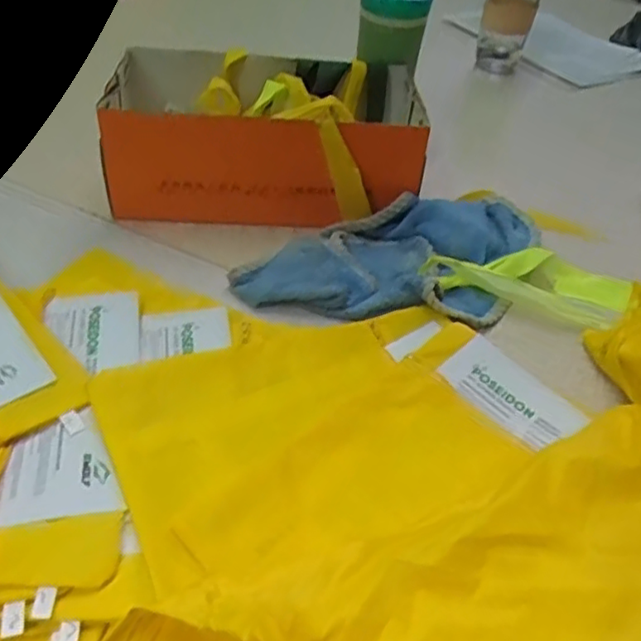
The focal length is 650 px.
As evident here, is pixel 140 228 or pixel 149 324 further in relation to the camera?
pixel 140 228

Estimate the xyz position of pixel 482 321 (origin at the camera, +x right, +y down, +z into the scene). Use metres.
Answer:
(0.139, 0.001, 0.553)

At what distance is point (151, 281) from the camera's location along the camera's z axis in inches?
22.15

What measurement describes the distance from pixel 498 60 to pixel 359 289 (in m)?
0.611

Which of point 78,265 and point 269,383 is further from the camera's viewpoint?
point 78,265

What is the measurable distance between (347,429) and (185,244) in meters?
0.262

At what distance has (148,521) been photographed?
36.2 cm

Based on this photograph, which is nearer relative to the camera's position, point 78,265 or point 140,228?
point 78,265

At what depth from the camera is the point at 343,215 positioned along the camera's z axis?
626mm

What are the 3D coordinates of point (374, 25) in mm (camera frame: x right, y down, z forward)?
(55, -301, 658)

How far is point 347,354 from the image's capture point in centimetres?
49.9

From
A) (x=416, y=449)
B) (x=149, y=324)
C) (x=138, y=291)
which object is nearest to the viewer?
(x=416, y=449)

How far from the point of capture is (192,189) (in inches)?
24.33

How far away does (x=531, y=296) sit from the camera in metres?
0.571

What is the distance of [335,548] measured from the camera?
1.197 feet

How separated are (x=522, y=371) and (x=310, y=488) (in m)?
0.203

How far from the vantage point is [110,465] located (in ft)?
1.260

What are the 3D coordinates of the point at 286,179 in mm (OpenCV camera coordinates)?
(-32, -133, 607)

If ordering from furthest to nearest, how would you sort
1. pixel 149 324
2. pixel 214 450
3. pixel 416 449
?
pixel 149 324 > pixel 416 449 > pixel 214 450

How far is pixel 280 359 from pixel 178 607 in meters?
0.208

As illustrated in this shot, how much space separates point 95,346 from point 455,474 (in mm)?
271

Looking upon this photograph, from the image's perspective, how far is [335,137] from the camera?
57.3cm

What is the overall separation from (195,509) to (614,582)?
0.233 metres
